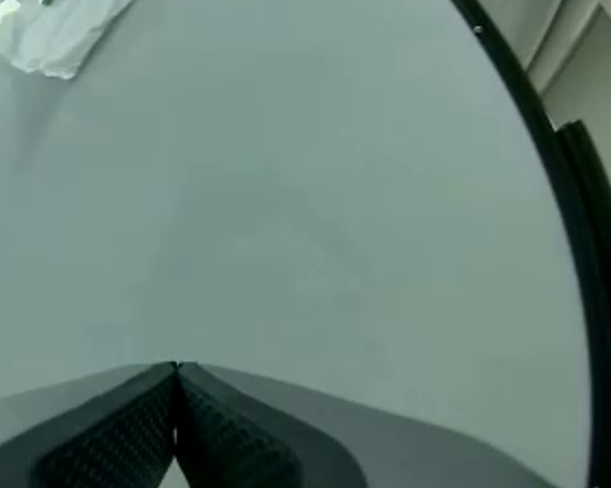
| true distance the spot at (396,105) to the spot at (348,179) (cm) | 6.0 |
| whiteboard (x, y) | (232,179) |
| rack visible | nope |
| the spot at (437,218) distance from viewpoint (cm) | 19.9 |
